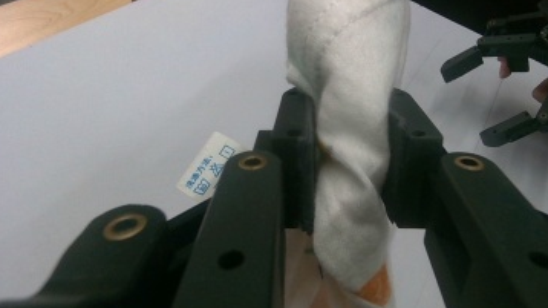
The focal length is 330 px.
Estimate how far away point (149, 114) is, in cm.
28.0
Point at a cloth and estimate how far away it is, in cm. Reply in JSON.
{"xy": [348, 23], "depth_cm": 9.1}
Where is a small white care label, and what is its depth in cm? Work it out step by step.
Pixel: (196, 184)
Edge pixels: (189, 195), (231, 140)
Size in pixels = √((231 - 189)² + (195 - 140)²) = 69 px
Physical size ≈ 5.5 cm
Depth = focal length · physical size / size in pixels = 330 · 5.5 / 69 = 26.3 cm
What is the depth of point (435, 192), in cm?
8.2
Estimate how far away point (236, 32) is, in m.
0.368
